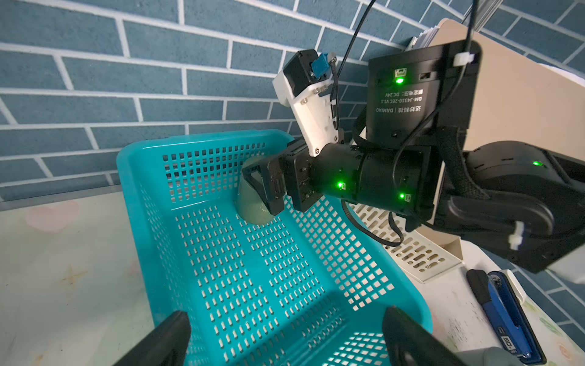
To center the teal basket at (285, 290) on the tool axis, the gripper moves 1 mm to the left and 174 mm down.
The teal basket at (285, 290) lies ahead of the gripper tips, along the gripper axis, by 154 mm.
